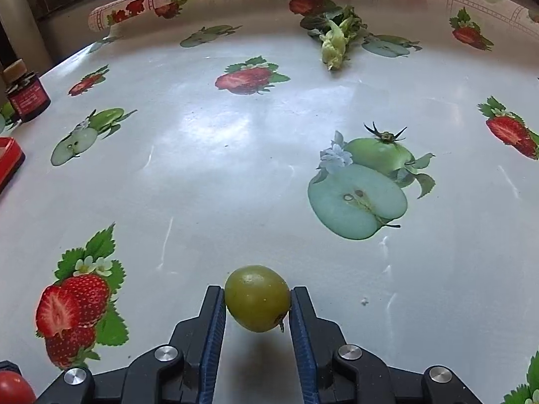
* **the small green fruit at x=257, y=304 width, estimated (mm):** 26
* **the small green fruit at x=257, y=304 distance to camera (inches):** 4.4
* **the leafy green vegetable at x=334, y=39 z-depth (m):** 0.273
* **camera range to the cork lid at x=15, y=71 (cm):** 29.2
